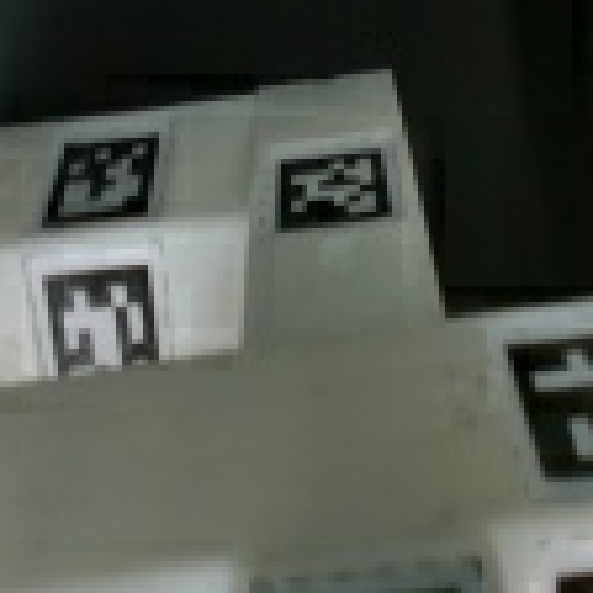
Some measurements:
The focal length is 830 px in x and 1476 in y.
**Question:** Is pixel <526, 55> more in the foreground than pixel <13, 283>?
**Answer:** No

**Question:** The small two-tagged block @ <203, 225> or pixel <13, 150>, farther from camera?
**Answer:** Pixel <13, 150>

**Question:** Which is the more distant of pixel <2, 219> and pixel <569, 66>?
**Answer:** Pixel <569, 66>

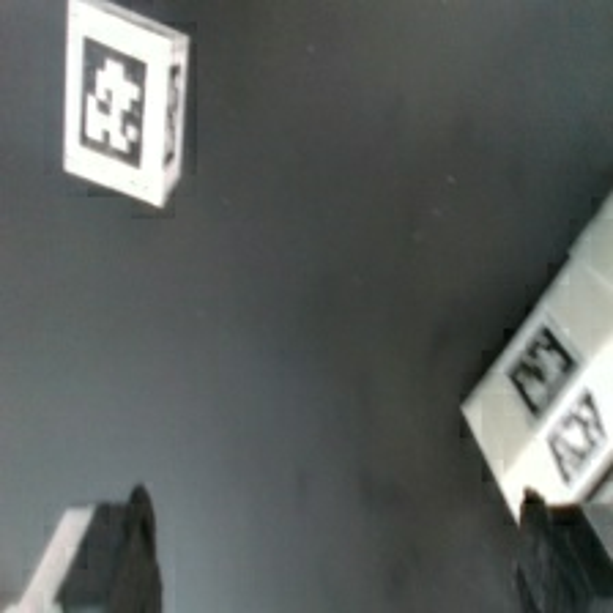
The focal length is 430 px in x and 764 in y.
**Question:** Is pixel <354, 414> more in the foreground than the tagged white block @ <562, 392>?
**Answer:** No

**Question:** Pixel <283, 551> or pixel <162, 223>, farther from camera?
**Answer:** Pixel <283, 551>

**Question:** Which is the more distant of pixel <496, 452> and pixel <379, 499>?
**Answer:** Pixel <379, 499>

